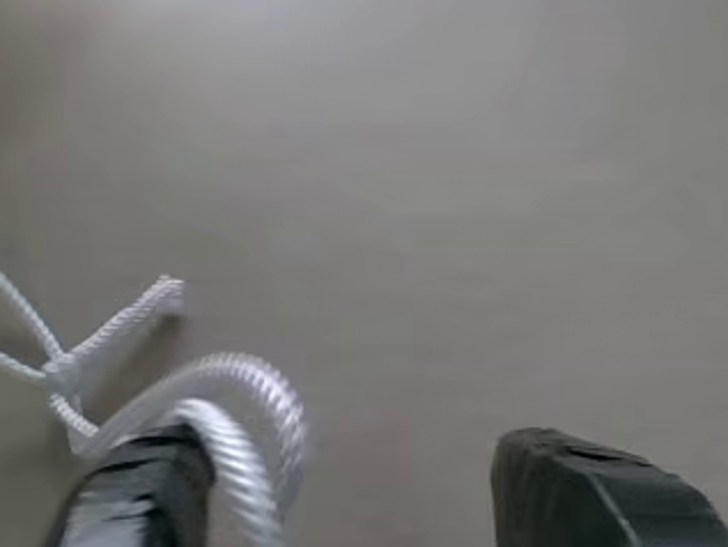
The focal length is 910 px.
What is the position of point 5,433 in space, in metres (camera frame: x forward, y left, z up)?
(0.147, 0.061, -0.027)

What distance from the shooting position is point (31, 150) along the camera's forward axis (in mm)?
208

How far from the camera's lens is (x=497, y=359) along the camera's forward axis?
0.153 meters

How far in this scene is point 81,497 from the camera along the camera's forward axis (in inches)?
2.79

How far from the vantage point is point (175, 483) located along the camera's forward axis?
7.4 cm

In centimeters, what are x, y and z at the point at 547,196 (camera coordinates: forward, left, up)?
(18.4, -3.5, 1.4)

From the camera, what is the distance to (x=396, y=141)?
0.659 feet

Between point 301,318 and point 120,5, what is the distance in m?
0.137

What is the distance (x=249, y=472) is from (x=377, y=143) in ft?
0.407

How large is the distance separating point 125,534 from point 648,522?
0.041m

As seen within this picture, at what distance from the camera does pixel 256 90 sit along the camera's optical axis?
0.721 ft

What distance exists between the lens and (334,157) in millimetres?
198

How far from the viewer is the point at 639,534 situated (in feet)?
0.231

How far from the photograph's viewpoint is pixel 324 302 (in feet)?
0.544

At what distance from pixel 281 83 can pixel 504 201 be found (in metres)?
0.067

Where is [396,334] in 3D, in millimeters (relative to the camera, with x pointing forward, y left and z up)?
(159, -5, -11)
